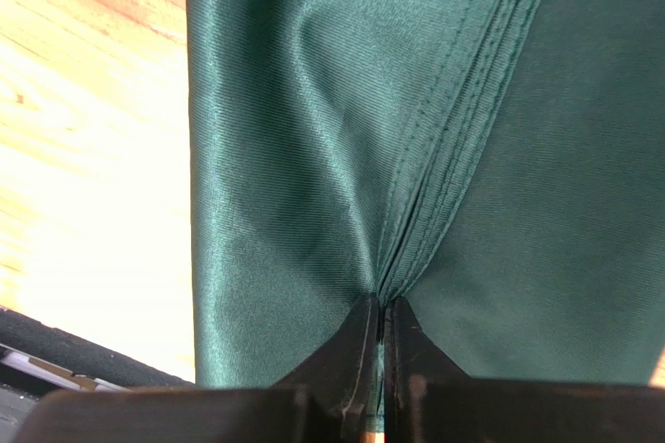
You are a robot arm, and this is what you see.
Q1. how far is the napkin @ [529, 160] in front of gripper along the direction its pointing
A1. 2.2 centimetres.

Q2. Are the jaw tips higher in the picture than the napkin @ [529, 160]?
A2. No.

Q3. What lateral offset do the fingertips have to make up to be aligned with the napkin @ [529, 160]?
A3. Roughly 4.3 centimetres to the right.

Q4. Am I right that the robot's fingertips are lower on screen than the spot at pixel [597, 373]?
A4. No.

